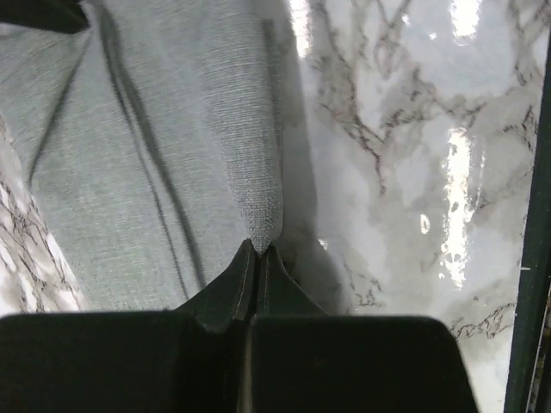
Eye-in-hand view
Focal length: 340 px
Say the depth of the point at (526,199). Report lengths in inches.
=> 5.7
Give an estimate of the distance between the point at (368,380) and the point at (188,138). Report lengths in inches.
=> 6.1
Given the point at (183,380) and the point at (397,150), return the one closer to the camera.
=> point at (183,380)
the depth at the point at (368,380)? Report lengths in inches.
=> 1.2
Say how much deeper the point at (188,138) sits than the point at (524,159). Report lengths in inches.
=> 1.1
